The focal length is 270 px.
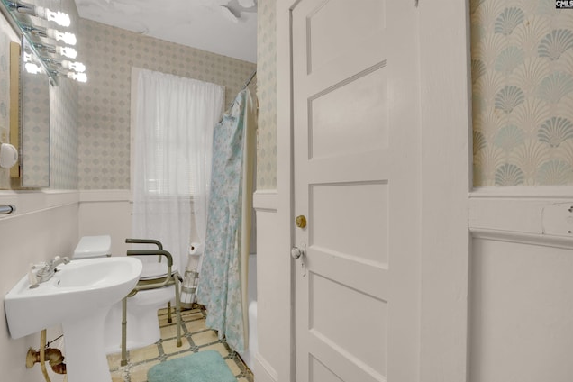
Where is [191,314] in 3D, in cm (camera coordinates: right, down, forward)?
(-93, 121, 258)

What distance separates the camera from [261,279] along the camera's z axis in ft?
5.20

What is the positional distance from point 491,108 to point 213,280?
2142mm

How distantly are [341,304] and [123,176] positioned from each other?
241cm

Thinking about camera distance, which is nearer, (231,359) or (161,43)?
(231,359)

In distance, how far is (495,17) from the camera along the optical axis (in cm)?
61

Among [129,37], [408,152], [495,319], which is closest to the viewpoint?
[495,319]

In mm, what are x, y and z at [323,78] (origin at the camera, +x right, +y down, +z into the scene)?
(158, -474, 1122)

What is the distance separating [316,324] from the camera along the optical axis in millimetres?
1171

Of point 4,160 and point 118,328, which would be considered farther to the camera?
point 118,328

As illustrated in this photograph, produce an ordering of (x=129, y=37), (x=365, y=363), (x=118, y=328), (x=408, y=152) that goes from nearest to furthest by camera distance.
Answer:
(x=408, y=152)
(x=365, y=363)
(x=118, y=328)
(x=129, y=37)

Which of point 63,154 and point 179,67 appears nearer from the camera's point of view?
point 63,154

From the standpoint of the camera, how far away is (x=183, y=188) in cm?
275

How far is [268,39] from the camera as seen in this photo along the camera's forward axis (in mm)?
1580

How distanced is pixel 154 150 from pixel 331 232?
222cm

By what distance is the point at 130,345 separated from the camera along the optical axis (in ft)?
6.50

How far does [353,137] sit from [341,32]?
1.38 feet

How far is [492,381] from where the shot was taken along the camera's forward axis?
62 cm

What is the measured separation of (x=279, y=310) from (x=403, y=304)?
758 millimetres

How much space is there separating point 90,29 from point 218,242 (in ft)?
7.47

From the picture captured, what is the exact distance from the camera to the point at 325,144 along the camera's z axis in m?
1.13

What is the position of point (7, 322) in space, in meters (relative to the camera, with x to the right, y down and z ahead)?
(-0.93, 0.44, 0.88)

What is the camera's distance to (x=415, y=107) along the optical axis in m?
0.77
